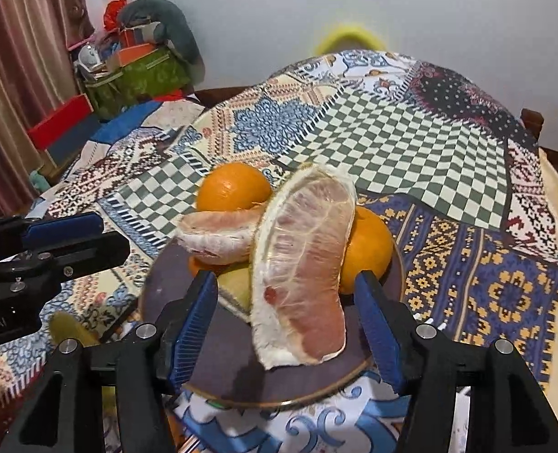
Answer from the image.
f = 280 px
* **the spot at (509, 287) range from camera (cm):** 15.8
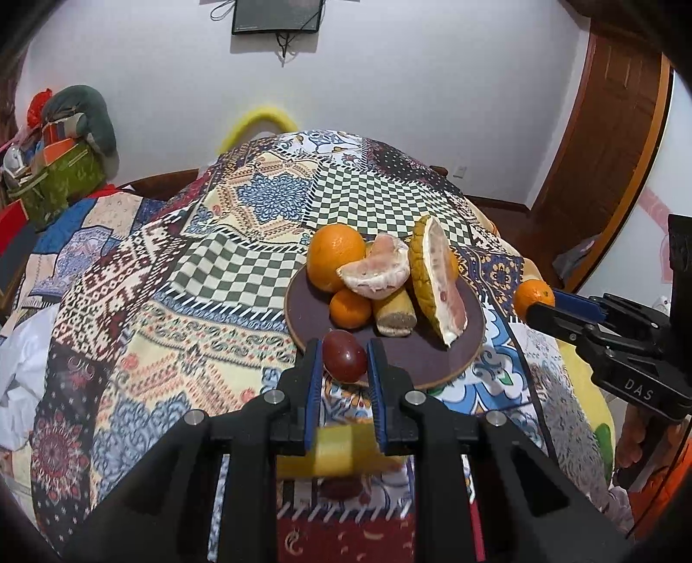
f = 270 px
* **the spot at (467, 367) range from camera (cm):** 19.6
